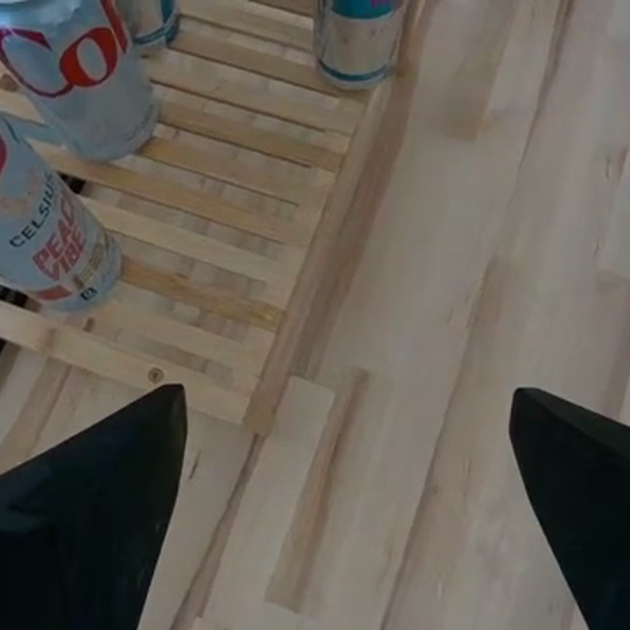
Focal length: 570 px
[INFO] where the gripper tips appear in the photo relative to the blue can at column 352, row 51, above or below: below
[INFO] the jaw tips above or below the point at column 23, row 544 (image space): above
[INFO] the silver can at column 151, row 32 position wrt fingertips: 11.3 centimetres to the left, then 10.6 centimetres up, then 30.3 centimetres forward
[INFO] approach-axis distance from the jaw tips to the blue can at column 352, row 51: 27.0 centimetres
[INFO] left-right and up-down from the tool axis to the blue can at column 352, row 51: 1.3 centimetres to the right, then 9.1 centimetres up
